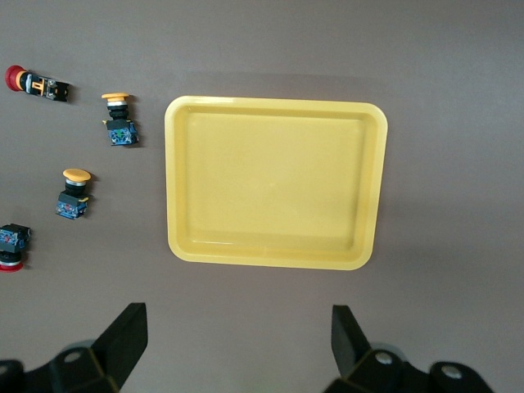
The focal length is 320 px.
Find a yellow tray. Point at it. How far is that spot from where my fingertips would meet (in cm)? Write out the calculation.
Where the fingertips would meet: at (243, 313), depth ≈ 16.4 cm
Yellow tray: at (273, 179), depth ≈ 52.2 cm
Ahead = object depth - fingertip depth = 52.2 - 16.4 = 35.8 cm
Right of the fingertips ≈ 2.7 cm
Down from the fingertips ≈ -8.9 cm
Distance = √(ahead² + right² + down²) = √(35.8² + 2.7² + (-8.9)²) = 37.0 cm
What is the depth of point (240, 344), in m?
0.595
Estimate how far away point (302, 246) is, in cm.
54.7
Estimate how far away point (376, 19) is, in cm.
46.0
